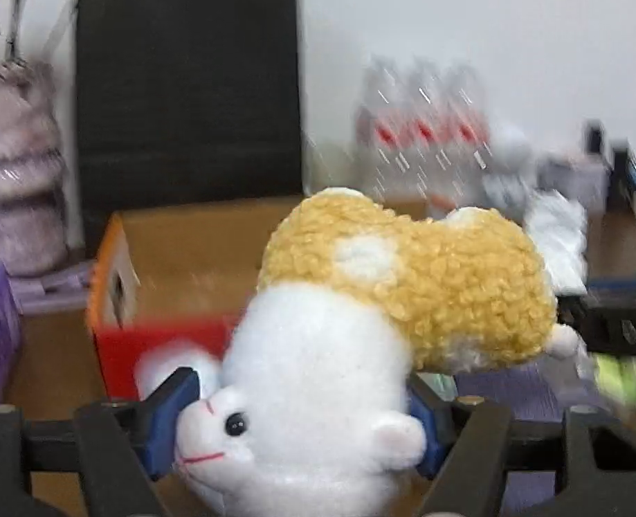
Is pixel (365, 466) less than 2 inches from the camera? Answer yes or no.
No.
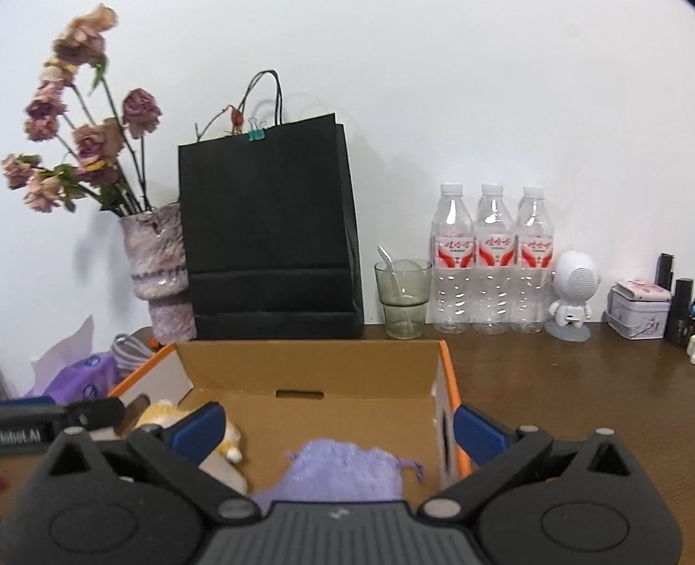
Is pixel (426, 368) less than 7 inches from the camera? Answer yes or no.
No.
